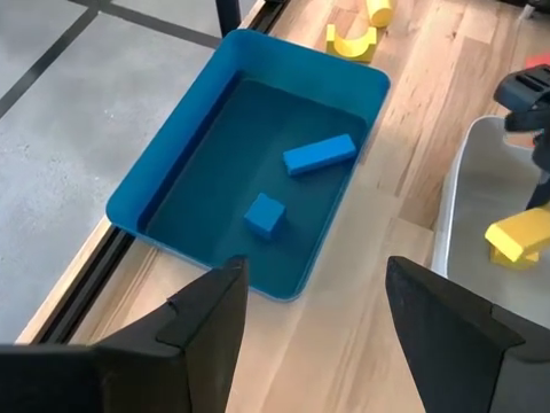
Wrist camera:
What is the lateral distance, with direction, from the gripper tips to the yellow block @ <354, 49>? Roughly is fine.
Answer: right 0.07 m
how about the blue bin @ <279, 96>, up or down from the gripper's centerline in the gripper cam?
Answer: up
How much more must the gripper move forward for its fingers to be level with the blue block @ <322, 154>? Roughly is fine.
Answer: 0.29 m
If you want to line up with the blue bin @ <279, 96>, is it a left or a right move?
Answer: left
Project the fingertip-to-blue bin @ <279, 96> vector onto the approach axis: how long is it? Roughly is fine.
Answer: 0.37 m
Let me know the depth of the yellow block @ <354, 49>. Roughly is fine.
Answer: 0.46 m
